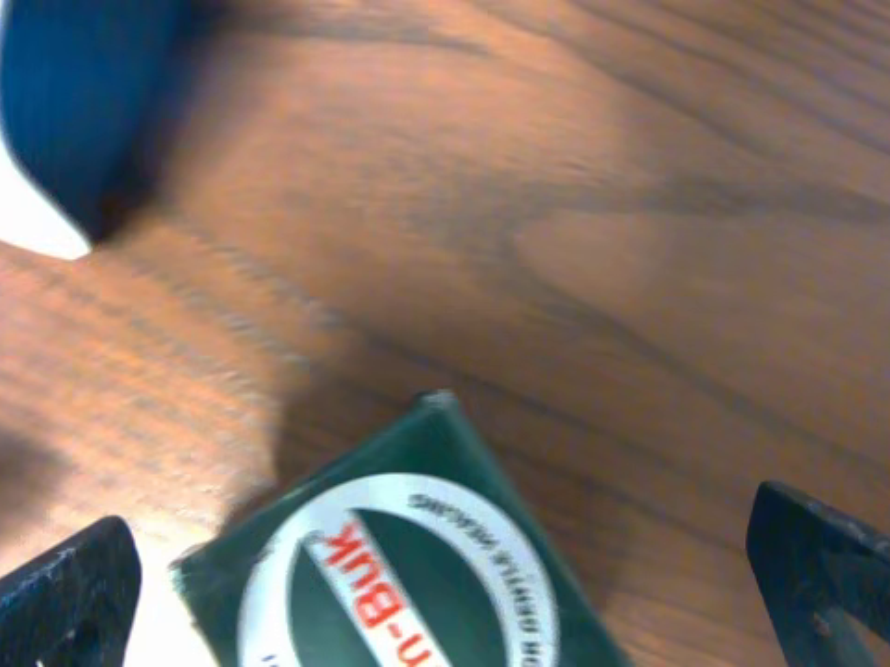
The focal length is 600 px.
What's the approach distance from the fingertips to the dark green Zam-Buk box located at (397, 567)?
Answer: 8 millimetres.
